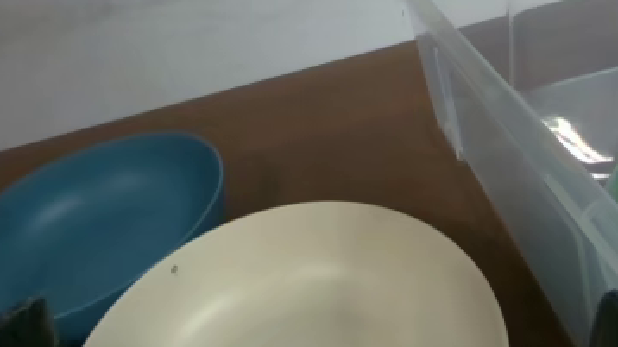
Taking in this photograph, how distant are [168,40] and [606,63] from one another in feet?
1.38

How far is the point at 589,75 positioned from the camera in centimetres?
46.0

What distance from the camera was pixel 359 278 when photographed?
12.72 inches

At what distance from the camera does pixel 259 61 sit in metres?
0.61

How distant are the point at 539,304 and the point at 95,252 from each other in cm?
31.6

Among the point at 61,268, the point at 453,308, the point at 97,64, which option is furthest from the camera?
the point at 97,64

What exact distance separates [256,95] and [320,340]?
0.33 metres

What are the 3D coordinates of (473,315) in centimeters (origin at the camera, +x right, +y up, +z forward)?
(7.5, -6.4, 25.6)

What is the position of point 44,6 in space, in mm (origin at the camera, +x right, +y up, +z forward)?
(-262, 166, 551)

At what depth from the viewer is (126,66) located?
59.4 centimetres

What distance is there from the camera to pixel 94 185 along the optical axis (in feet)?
1.56

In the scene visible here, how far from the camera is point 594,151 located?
37.8 cm

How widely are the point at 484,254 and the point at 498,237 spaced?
0.053ft

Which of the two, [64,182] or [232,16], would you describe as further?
[232,16]

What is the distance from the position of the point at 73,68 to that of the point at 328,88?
0.27 m

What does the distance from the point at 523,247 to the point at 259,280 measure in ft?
0.50

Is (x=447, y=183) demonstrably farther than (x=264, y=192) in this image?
No

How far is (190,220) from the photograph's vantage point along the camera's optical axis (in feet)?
1.41

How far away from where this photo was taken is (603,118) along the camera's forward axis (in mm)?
405

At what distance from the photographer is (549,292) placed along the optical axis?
0.937 ft

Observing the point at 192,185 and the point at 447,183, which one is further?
the point at 192,185

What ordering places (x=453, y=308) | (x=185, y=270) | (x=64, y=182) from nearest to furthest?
(x=453, y=308), (x=185, y=270), (x=64, y=182)

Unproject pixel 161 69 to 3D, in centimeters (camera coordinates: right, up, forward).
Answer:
(-15.8, 11.2, 60.1)
